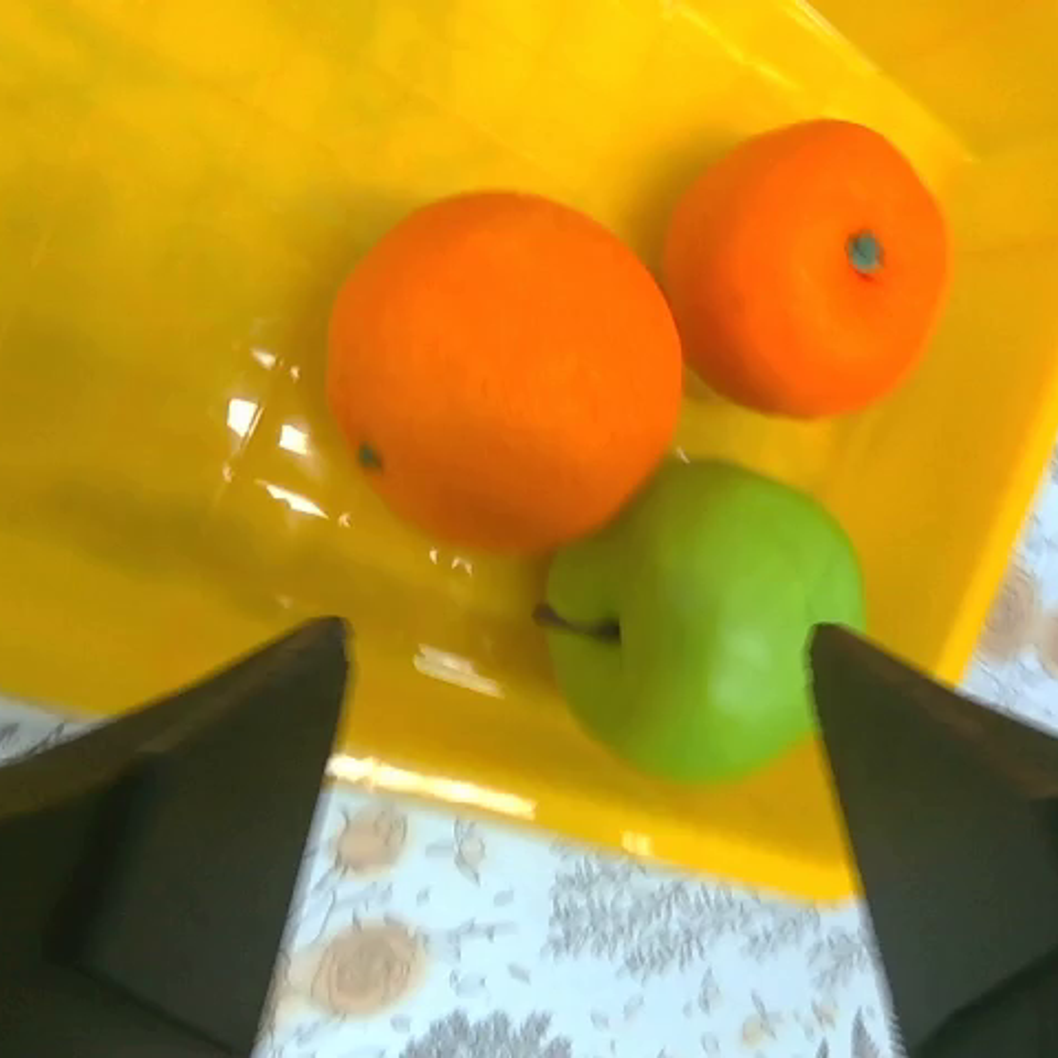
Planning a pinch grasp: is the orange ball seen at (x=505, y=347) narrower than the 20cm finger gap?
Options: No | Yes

Yes

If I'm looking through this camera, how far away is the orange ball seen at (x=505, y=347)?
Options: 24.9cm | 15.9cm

15.9cm

